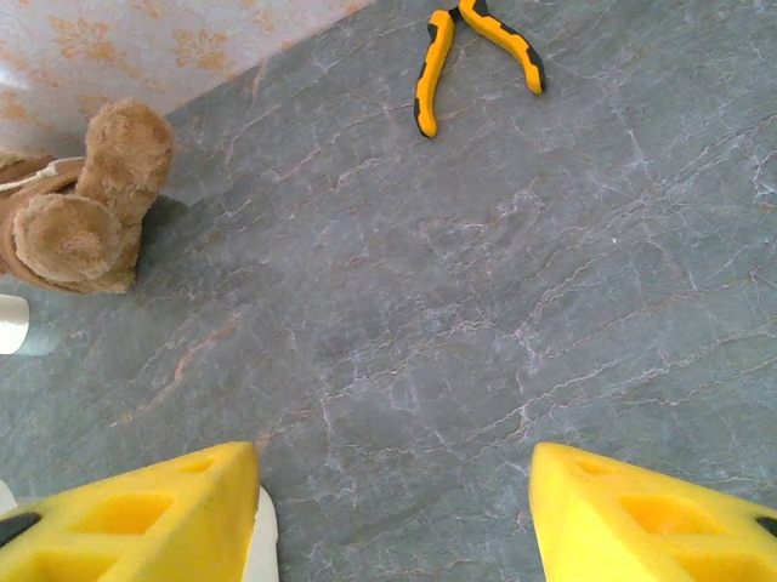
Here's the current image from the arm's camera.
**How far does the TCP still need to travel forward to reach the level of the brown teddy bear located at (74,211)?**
25.1 centimeters

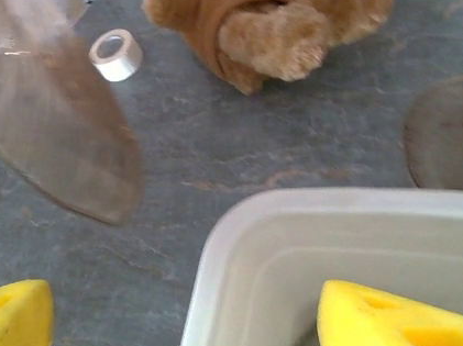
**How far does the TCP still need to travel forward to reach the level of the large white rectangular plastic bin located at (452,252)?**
10.8 centimeters

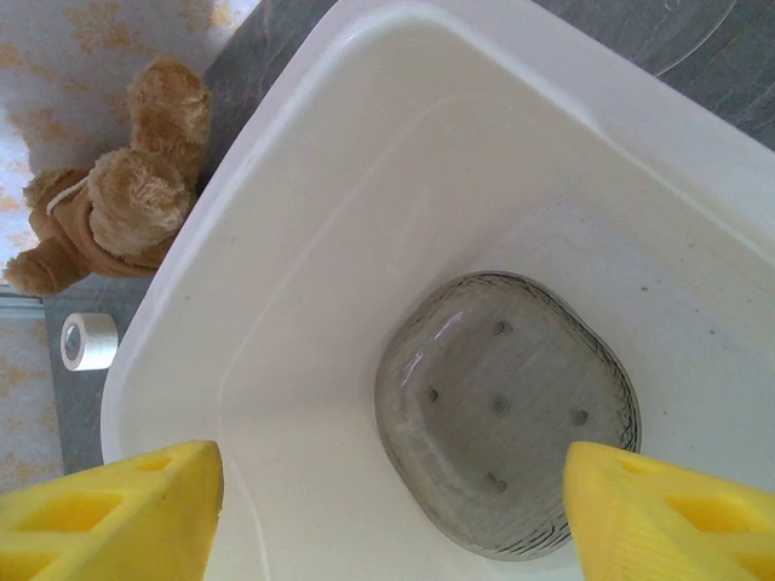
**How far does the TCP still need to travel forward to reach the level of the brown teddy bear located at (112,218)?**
26.1 centimeters

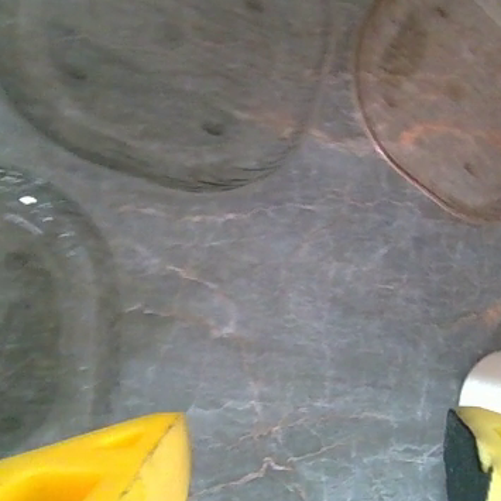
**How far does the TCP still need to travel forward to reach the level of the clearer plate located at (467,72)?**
25.9 centimeters

